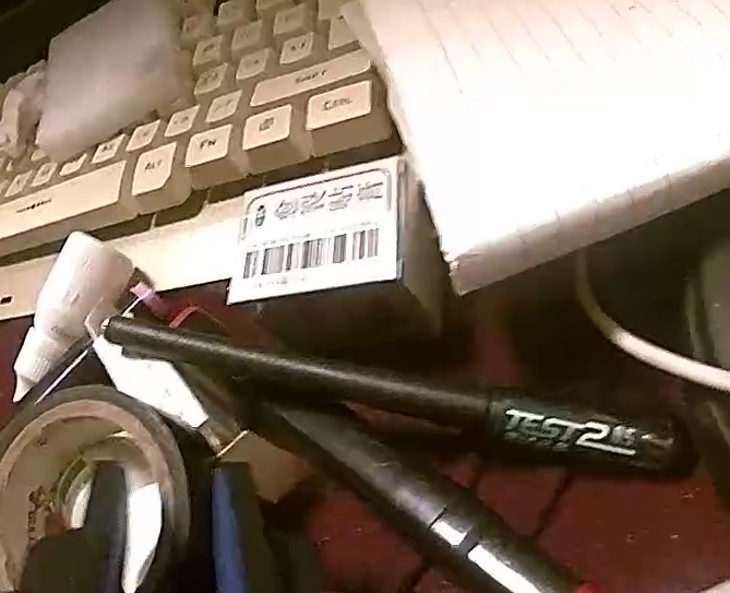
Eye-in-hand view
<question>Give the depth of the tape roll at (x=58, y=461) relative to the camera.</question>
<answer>0.131m</answer>
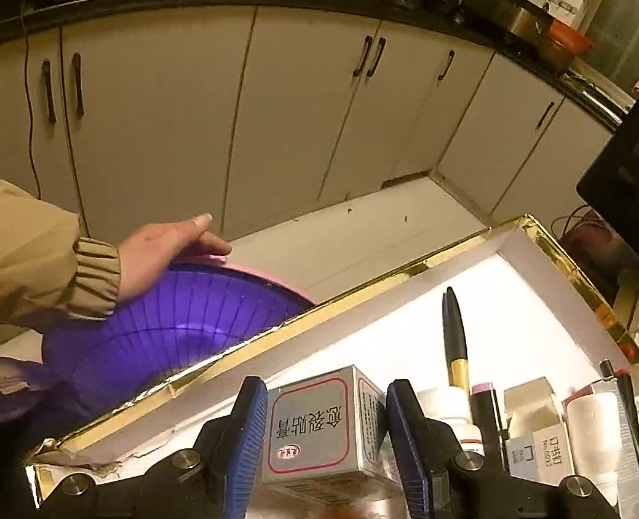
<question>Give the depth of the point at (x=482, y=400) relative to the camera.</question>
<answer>0.159m</answer>
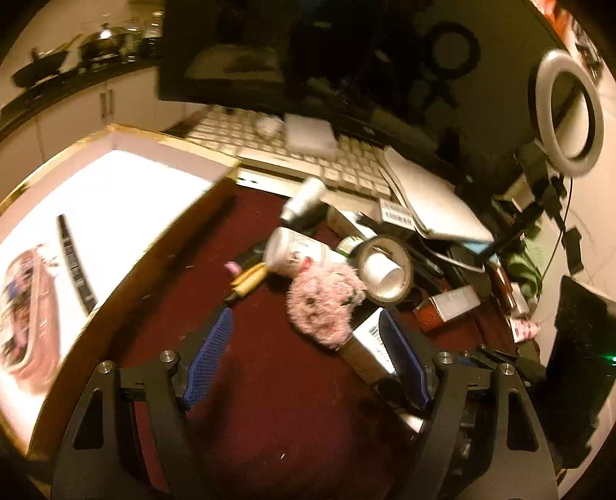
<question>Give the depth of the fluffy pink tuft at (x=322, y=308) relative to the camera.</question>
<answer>0.158m</answer>
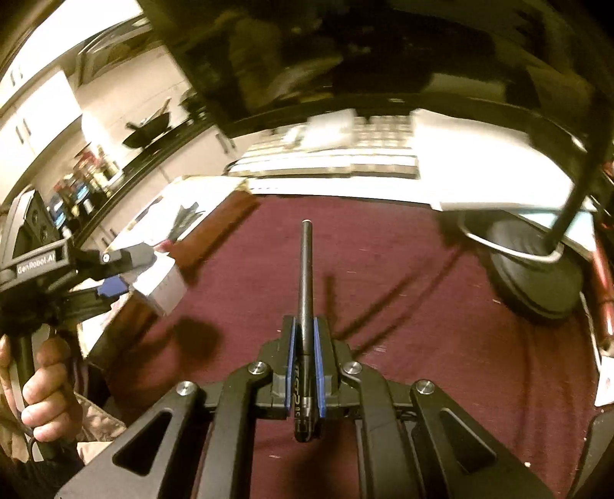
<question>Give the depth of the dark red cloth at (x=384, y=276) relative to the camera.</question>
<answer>0.179m</answer>
